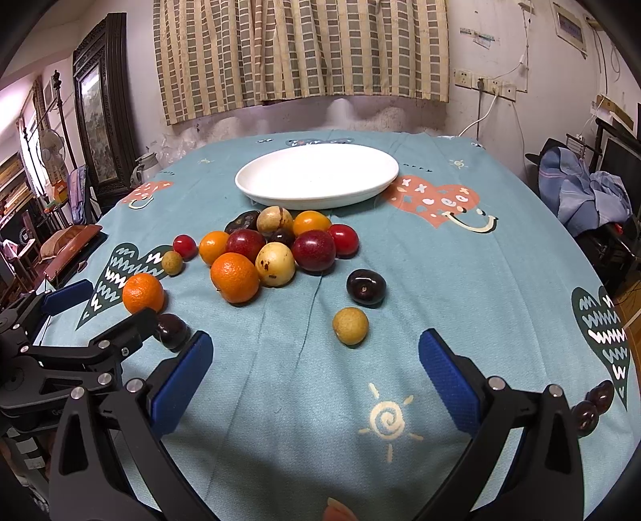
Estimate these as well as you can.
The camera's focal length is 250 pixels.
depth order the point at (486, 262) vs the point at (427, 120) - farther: the point at (427, 120)
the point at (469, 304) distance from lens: 17.7 centimeters
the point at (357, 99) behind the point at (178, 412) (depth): 88.2 centimeters
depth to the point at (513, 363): 12.8 centimeters
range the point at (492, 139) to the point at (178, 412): 138.3 centimeters
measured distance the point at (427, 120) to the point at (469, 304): 109.9 centimeters
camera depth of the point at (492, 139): 87.1 centimeters
